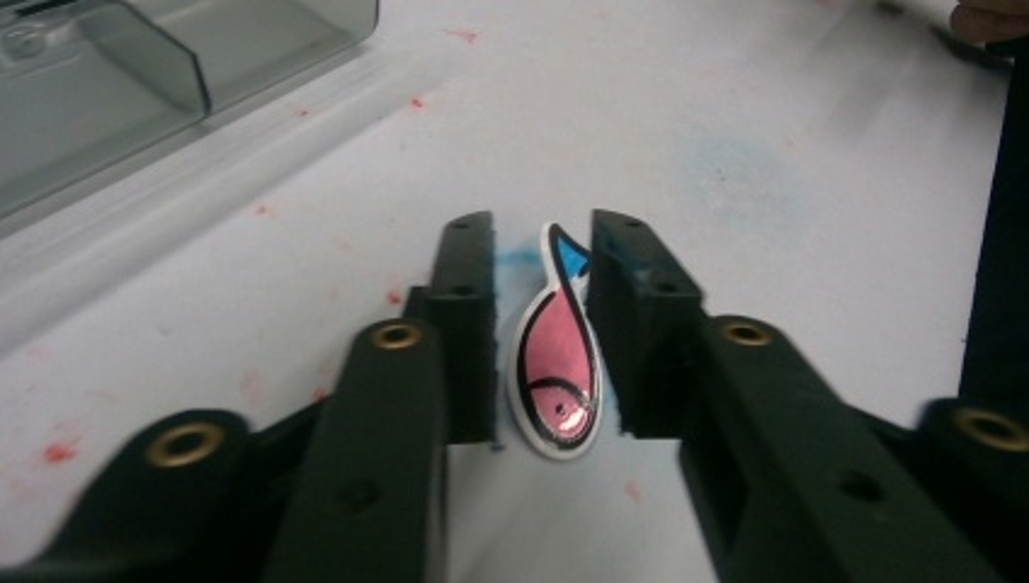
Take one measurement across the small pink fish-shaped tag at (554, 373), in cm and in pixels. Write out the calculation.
True size ≈ 5.7 cm
Endpoints: (554, 224), (554, 457)
Apparent size = 457 − 224 = 233 px
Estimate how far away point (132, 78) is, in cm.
13.8
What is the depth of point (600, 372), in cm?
11.6
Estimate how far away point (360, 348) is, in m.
0.075
